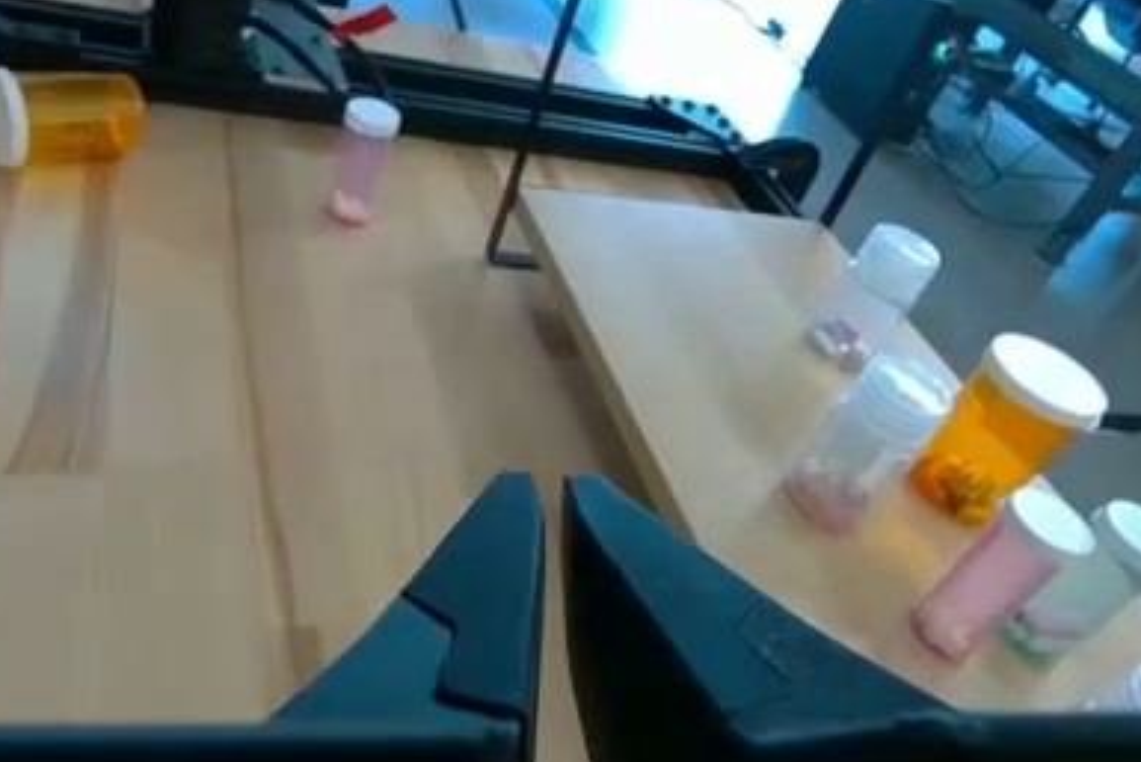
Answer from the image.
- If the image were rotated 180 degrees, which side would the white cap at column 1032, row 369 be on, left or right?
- Left.
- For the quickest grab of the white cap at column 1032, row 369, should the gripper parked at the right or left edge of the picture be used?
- Right.
